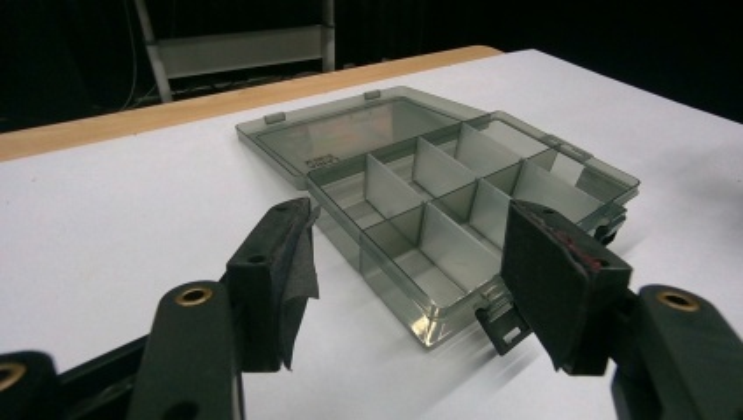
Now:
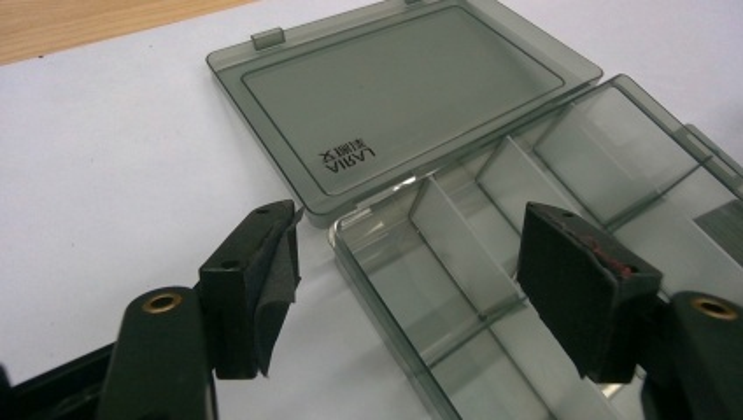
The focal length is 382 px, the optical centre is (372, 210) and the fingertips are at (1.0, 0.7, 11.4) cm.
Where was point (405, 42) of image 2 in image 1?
[366, 117]
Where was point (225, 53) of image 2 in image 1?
[247, 125]
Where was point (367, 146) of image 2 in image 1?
[334, 156]
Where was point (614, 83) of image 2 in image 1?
[495, 117]
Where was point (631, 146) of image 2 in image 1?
[509, 143]
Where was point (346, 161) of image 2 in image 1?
[320, 163]
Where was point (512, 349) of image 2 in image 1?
[439, 261]
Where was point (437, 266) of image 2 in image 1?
[385, 223]
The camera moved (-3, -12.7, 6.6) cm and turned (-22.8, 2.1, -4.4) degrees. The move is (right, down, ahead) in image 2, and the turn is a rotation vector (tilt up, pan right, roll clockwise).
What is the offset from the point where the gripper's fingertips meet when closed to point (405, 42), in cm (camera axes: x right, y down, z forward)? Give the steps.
In image 1: (366, 117)
Lens distortion: small
Without the rotation = (366, 117) rotated by (22.8, -2.1, 4.4) degrees = (364, -73)
Disparity in y = -73 - 42 = -115 px
Pixels from centre = -73 - 210 = -283 px
Depth = (focal length · move down - pixels from centre · move ahead) / disparity = (382 · (-12.7) - (-283) · 6.6) / (-115) = (-4851.4 - (-1867.8)) / (-115) = -2983.6 / (-115) = 25.9 cm
Right of the camera = (x - centre x) · depth / focal length = (405 - 372) · 25.9 / 382 = 2.2 cm
Down from the camera = (y - centre y) · depth / focal length = (42 - 210) · 25.9 / 382 = -11.4 cm
From the fingertips = (right, down, depth) - fingertips = (2.2, -11.4, 25.9) - (1.0, 0.7, 11.4) = (1.2, -12.1, 14.5) cm
Would closing now pinch that exact spot? no
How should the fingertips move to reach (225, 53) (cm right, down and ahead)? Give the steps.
In image 1: (247, 125)
Lens distortion: small
Without the rotation = (247, 125) rotated by (22.8, -2.1, 4.4) degrees = (219, -77)
Disparity in y = -77 - 53 = -130 px
Pixels from centre = -77 - 210 = -287 px
Depth = (focal length · move down - pixels from centre · move ahead) / disparity = (382 · (-12.7) - (-287) · 6.6) / (-130) = (-4851.4 - (-1894.2)) / (-130) = -2957.2 / (-130) = 22.7 cm
Right of the camera = (x - centre x) · depth / focal length = (225 - 372) · 22.7 / 382 = -8.7 cm
Down from the camera = (y - centre y) · depth / focal length = (53 - 210) · 22.7 / 382 = -9.3 cm
From the fingertips = (right, down, depth) - fingertips = (-8.7, -9.3, 22.7) - (1.0, 0.7, 11.4) = (-9.7, -10.0, 11.3) cm
Would closing now pinch that exact spot? no
